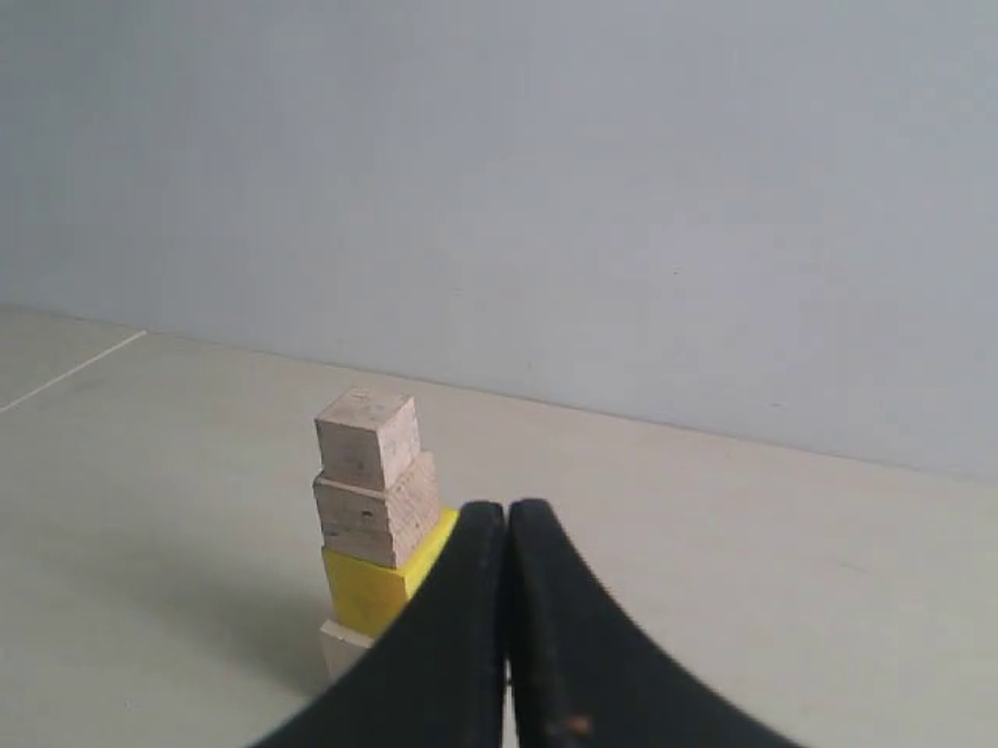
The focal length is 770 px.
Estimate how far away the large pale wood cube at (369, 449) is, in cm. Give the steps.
Real size ≈ 5.5 cm
Edge pixels: (361, 389), (375, 488)
Apparent size = √((375 − 361)² + (488 − 389)²) = 100 px
Depth = focal length × real size ÷ apparent size = 770 × 5.5 ÷ 100 = 42.4 cm
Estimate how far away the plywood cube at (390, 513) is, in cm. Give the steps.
Real size ≈ 6.8 cm
Edge pixels: (321, 528), (439, 503)
Apparent size = √((439 − 321)² + (528 − 503)²) = 121 px
Depth = focal length × real size ÷ apparent size = 770 × 6.8 ÷ 121 = 43.3 cm
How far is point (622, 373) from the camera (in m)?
0.780
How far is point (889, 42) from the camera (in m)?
0.547
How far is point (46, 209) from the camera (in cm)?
108.3
